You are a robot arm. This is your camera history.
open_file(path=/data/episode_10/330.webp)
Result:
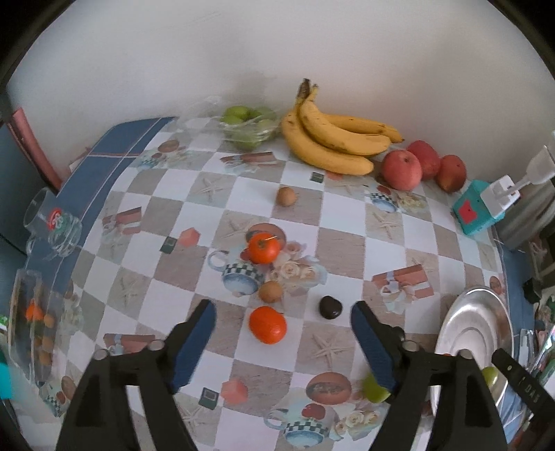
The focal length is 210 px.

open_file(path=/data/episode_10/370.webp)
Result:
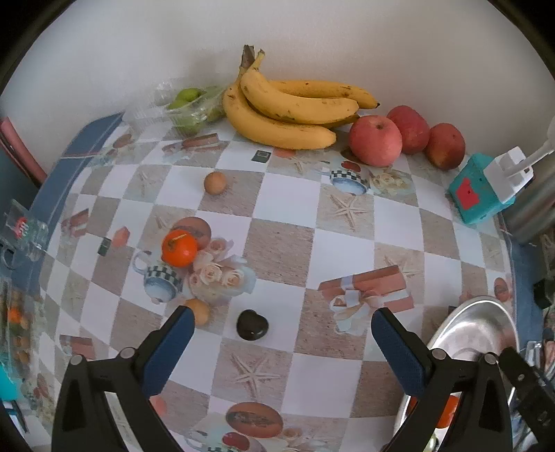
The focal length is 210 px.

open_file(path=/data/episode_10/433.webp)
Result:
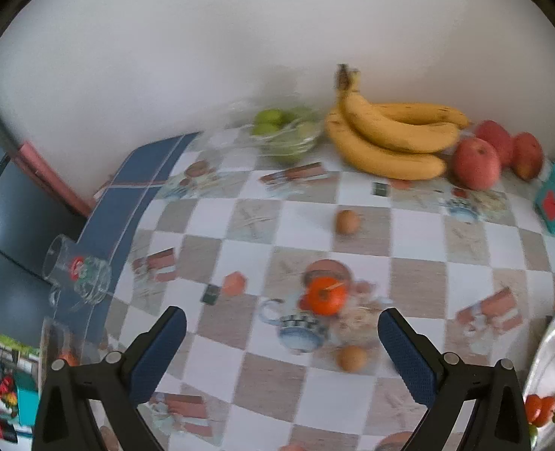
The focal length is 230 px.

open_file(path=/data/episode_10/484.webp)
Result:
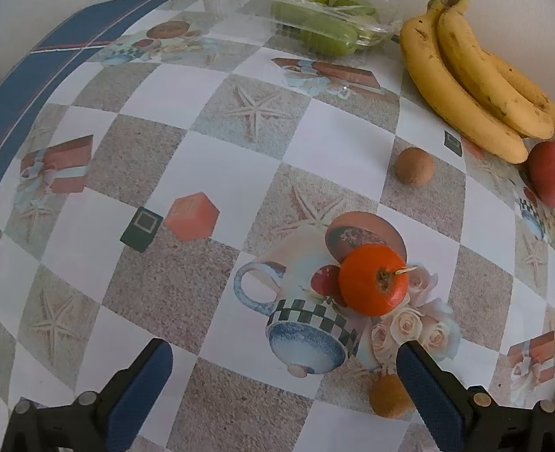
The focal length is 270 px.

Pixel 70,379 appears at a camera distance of 0.11 meters.
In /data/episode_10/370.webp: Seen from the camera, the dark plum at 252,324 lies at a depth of 0.17 meters.
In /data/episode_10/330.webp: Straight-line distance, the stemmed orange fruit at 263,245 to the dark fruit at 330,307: 0.10 meters.
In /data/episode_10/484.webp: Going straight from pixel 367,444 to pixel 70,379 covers 0.19 meters.
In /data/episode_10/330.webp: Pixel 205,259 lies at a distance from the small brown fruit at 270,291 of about 0.10 meters.
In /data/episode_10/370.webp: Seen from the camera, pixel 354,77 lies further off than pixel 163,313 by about 0.07 meters.
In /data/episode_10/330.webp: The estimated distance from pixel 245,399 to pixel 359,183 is 0.35 meters.
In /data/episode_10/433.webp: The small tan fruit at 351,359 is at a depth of 0.17 meters.
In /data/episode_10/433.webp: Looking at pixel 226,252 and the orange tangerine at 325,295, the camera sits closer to the orange tangerine at 325,295.
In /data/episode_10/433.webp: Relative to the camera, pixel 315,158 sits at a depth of 0.33 meters.
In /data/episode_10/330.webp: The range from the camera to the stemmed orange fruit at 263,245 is 0.24 meters.
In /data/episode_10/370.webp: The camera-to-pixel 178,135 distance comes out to 0.29 meters.
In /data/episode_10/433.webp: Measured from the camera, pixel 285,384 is 0.18 meters away.
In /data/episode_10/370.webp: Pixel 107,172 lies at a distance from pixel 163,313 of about 0.27 meters.
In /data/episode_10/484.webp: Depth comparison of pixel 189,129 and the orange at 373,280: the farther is pixel 189,129.
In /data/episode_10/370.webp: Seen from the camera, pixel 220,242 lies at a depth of 0.21 meters.
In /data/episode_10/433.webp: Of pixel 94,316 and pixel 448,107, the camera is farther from pixel 94,316.
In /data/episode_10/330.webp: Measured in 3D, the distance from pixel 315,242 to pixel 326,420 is 0.22 meters.
